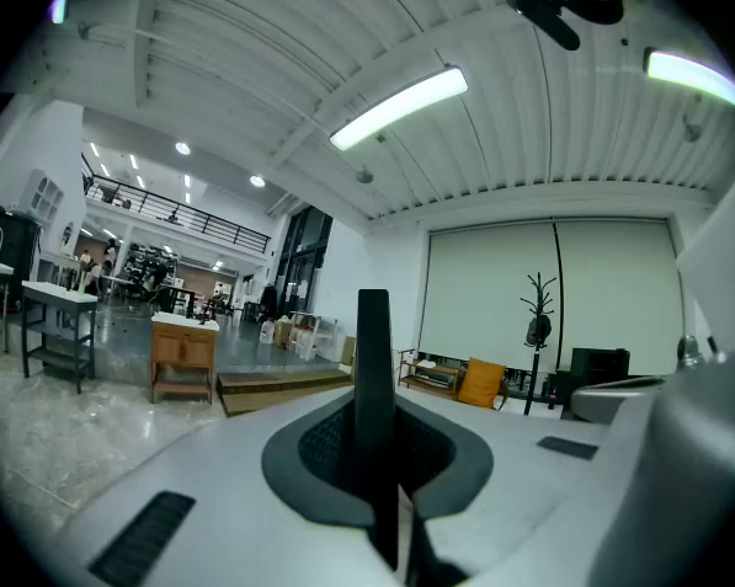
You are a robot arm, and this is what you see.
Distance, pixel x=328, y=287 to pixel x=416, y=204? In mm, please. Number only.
2357
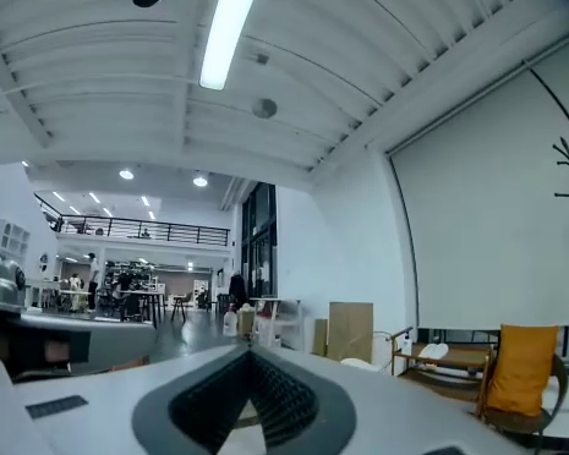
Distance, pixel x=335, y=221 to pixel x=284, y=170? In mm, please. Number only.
1029
